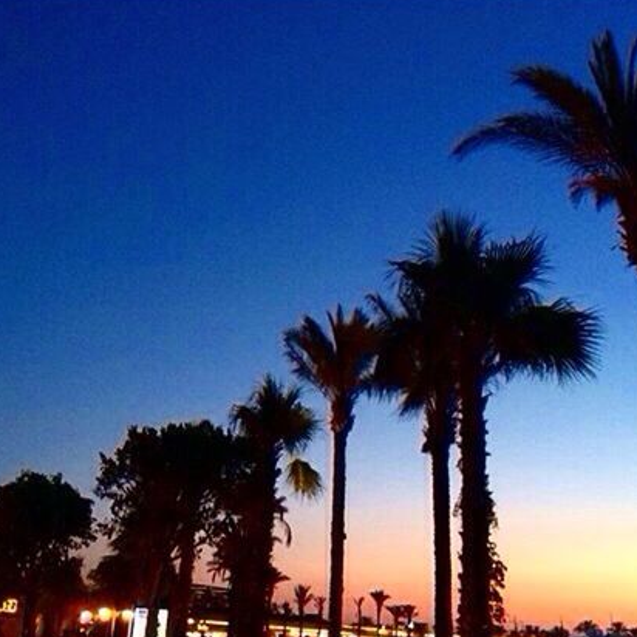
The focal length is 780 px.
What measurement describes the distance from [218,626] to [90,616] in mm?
29688

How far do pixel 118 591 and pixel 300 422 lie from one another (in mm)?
18429

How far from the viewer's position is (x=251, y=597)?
61.7 feet

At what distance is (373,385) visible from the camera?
60.1 feet

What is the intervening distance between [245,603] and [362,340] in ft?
27.5

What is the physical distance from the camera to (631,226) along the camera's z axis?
11457 millimetres

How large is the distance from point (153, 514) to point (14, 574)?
15.4 feet

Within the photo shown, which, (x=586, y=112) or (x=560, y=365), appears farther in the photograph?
(x=560, y=365)

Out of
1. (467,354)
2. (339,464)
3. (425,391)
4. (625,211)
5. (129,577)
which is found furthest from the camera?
(129,577)

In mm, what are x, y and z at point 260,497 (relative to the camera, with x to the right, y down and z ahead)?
(-1287, 3968, 17022)

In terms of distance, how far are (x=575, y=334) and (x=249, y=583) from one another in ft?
34.9

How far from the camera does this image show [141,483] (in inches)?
520

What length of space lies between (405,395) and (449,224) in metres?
4.54

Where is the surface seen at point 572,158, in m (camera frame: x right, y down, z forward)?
(3.90, -2.44, 12.26)

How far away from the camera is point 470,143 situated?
1293 cm

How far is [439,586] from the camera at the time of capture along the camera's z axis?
16981mm

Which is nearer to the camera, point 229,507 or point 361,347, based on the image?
point 229,507

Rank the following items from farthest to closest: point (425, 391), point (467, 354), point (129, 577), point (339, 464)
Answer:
point (129, 577)
point (339, 464)
point (425, 391)
point (467, 354)

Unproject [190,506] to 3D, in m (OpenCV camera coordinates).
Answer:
(-2.17, 3.20, 12.98)

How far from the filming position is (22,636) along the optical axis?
14.3 m

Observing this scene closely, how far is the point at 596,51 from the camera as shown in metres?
12.0

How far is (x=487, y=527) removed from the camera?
12.9m

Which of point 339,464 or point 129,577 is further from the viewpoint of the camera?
point 129,577
